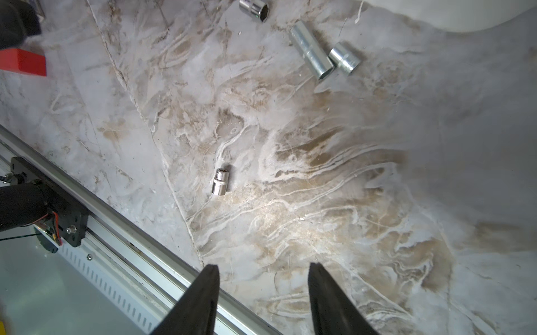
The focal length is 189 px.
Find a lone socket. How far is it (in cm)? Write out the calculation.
Location: (221, 181)
Opposite edges: (218, 195), (222, 169)
Apparent size = √((222 − 218)² + (195 − 169)²) = 26 px
Actual size ≈ 2.8 cm
Depth = focal length × actual size ÷ apparent size = 189 × 2.8 ÷ 26 = 20.4 cm
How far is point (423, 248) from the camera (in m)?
0.163
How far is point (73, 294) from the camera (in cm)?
34.5
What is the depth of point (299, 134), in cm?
18.5
